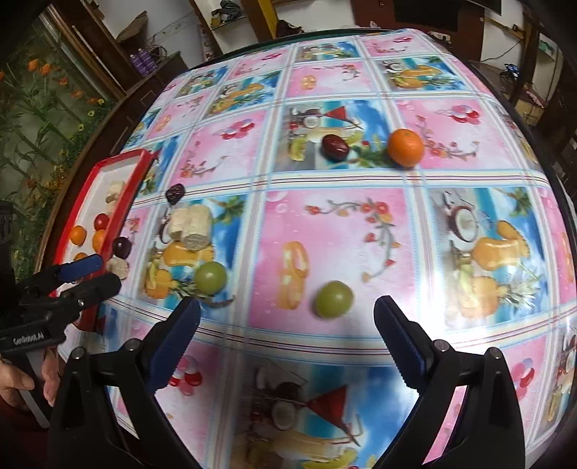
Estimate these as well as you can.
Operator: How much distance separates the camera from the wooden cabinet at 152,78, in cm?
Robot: Its depth is about 92.9 centimeters.
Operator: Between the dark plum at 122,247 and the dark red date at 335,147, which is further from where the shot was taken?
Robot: The dark plum, by depth.
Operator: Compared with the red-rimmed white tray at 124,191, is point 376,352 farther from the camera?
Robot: nope
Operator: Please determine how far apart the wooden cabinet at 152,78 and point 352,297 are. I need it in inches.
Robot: Close to 62.4 inches.
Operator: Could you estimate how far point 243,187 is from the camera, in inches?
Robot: The depth is 8.5 inches.
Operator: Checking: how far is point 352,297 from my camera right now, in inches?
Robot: 5.3 inches or so.
